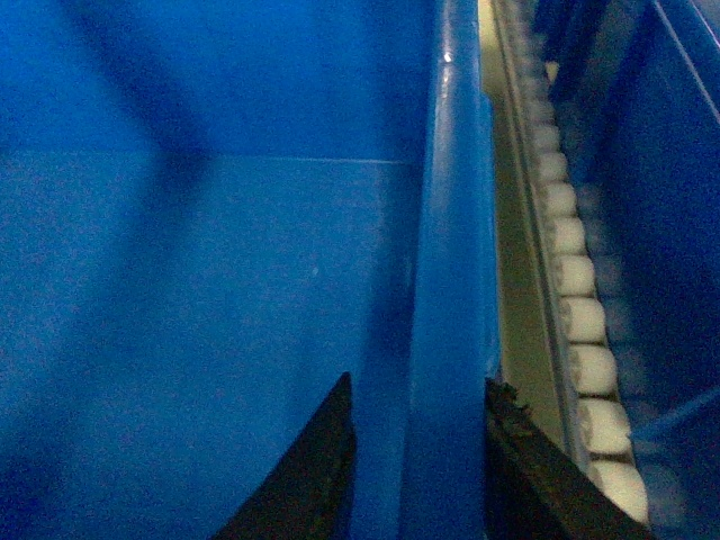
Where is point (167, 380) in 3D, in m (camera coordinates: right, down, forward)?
(-0.114, 0.058, 0.255)

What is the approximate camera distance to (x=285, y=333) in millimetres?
264

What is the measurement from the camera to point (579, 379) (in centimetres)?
28.7

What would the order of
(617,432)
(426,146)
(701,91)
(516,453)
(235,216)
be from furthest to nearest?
(235,216), (617,432), (701,91), (426,146), (516,453)

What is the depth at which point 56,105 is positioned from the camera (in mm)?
306

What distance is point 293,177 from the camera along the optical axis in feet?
1.051

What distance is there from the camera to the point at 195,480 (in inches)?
9.06

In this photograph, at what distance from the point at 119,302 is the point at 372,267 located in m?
0.162

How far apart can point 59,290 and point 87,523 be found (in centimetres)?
14.9

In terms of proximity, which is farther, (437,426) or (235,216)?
(235,216)

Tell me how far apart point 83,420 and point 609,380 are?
0.311 meters

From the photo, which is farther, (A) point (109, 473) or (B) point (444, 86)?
(A) point (109, 473)

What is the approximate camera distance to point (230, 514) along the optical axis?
8.18 inches

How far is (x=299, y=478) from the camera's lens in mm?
70

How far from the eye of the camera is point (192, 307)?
0.916ft

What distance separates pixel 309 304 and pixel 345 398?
0.191 m

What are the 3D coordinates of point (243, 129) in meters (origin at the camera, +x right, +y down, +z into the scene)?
(-0.084, -0.101, 0.304)

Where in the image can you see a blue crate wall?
[675, 225]
